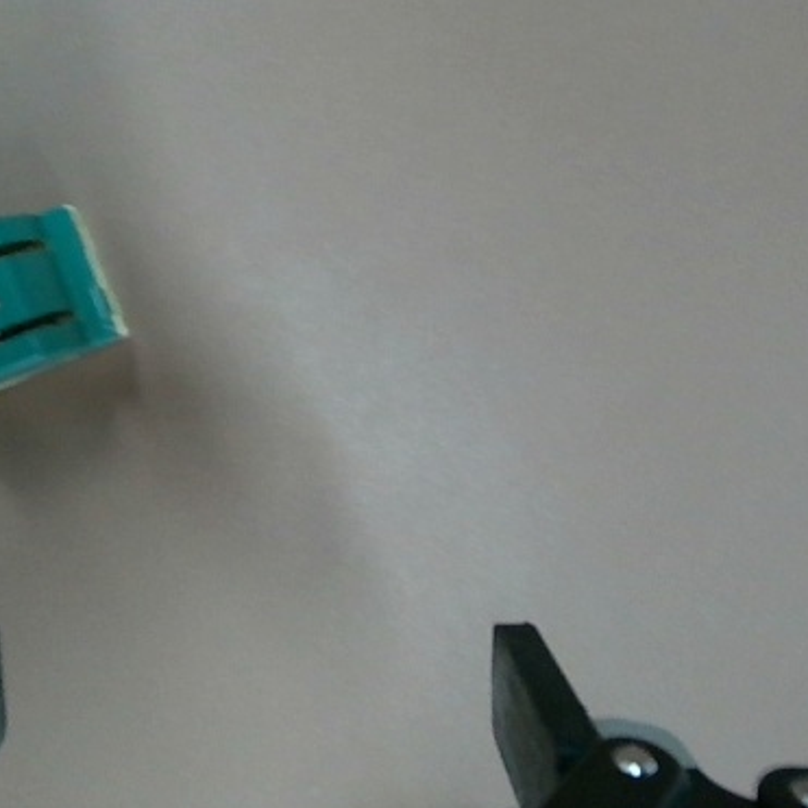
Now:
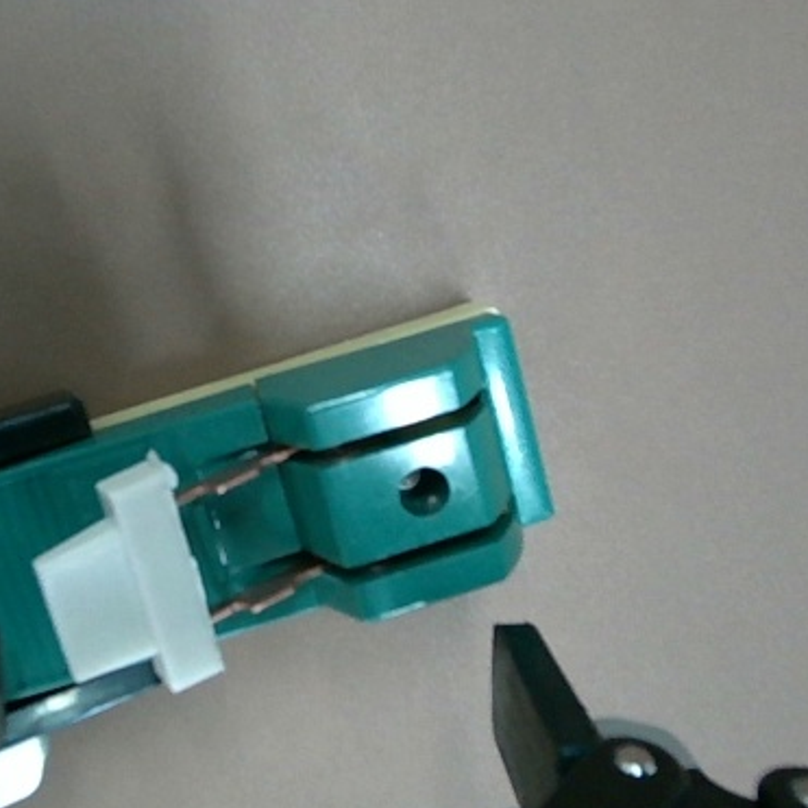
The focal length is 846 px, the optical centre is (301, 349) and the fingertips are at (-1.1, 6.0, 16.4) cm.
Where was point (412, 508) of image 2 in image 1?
out of view
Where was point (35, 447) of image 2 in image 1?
out of view
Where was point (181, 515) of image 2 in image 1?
out of view
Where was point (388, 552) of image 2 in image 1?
out of view
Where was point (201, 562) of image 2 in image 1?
out of view
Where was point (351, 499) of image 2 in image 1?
out of view
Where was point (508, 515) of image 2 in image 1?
[52, 318]
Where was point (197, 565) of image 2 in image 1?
out of view
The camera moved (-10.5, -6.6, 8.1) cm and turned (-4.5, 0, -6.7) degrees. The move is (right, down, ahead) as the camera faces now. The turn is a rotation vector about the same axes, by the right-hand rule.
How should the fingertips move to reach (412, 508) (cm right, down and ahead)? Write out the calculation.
In image 1: out of view, so can't triangulate
Depth ≈ 14.8 cm
Right of the camera = (x − centre x) × depth / focal length = (412 − 301) × 14.8 / 846 = 1.9 cm
Down from the camera = (y − centre y) × depth / focal length = (508 − 349) × 14.8 / 846 = 2.8 cm
From the fingertips = (right, down, depth) − fingertips = (1.9, 2.8, 14.8) − (-1.1, 6.0, 16.4) = (3.0, -3.2, -1.6) cm
Is that point where the fingertips would close? no
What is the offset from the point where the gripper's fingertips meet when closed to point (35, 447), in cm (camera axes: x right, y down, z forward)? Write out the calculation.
In image 1: out of view, so can't triangulate
Depth ≈ 16.0 cm
Right of the camera = (x − centre x) × depth / focal length = (35 − 301) × 16.0 / 846 = -5.0 cm
Down from the camera = (y − centre y) × depth / focal length = (447 − 349) × 16.0 / 846 = 1.9 cm
From the fingertips = (right, down, depth) − fingertips = (-5.0, 1.9, 16.0) − (-1.1, 6.0, 16.4) = (-3.9, -4.1, -0.4) cm
Is that point where the fingertips would close? no
